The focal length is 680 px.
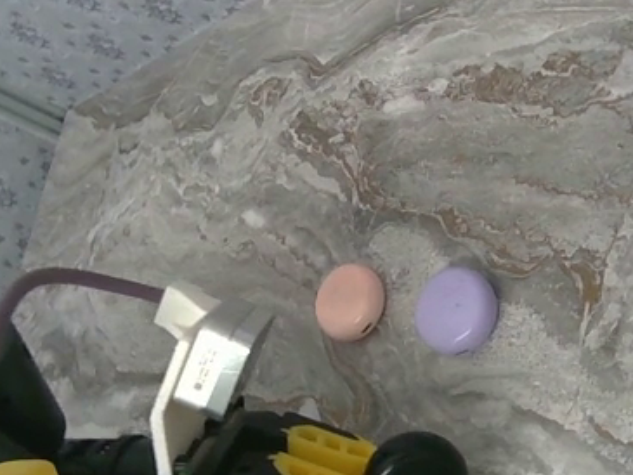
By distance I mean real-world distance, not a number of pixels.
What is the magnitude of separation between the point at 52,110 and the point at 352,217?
26.09 inches

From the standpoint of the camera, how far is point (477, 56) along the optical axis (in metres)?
0.443

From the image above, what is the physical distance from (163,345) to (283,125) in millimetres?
210

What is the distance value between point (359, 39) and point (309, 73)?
56 millimetres

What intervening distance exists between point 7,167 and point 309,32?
544 millimetres

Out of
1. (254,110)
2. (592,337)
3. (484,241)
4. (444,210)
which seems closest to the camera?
(592,337)

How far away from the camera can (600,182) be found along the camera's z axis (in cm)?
34.7

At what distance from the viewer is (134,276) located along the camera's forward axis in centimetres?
66.2

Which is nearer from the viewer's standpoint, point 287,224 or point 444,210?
point 444,210

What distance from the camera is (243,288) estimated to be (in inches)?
21.06

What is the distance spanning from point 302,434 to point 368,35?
1.091 ft

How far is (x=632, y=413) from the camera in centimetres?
29.6

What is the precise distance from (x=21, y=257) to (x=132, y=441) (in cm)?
69.3

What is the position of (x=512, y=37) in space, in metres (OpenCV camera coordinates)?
(0.127, -0.130, 0.426)

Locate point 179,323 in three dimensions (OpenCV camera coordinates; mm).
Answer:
(-61, 39, 315)

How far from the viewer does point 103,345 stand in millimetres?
655

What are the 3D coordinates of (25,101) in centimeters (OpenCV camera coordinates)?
(-39.4, -18.6, 96.2)

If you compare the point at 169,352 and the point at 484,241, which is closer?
the point at 484,241

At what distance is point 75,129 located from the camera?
90.3 centimetres

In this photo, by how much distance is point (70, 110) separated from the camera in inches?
37.16

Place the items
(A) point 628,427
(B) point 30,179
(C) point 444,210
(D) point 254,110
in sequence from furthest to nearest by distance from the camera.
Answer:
(B) point 30,179
(D) point 254,110
(C) point 444,210
(A) point 628,427

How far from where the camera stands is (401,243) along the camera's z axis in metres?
0.434

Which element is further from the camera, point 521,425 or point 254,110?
point 254,110
